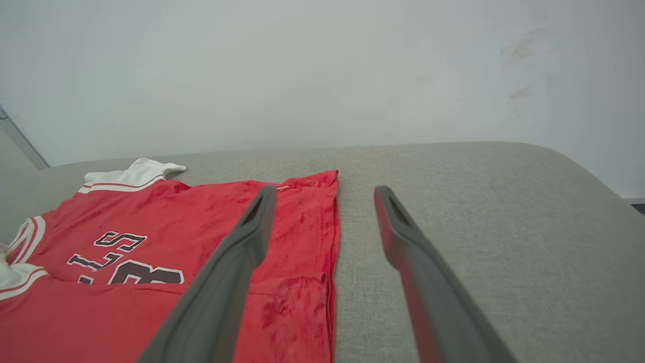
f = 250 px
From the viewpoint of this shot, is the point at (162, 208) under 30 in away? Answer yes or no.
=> Yes.
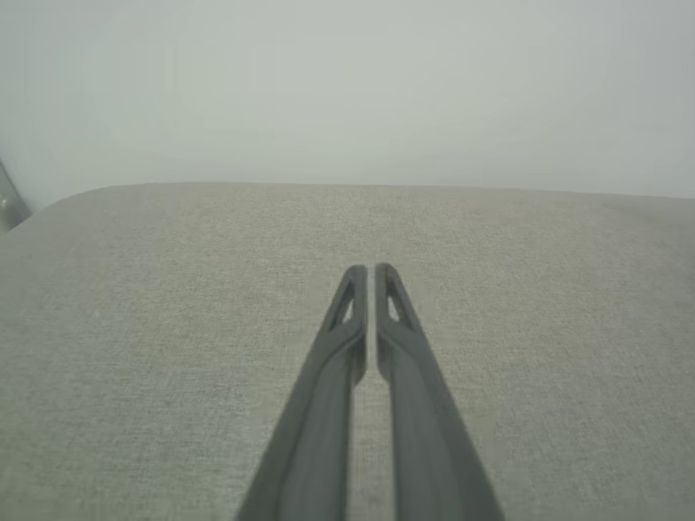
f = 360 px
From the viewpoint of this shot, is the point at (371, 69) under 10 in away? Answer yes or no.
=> No.
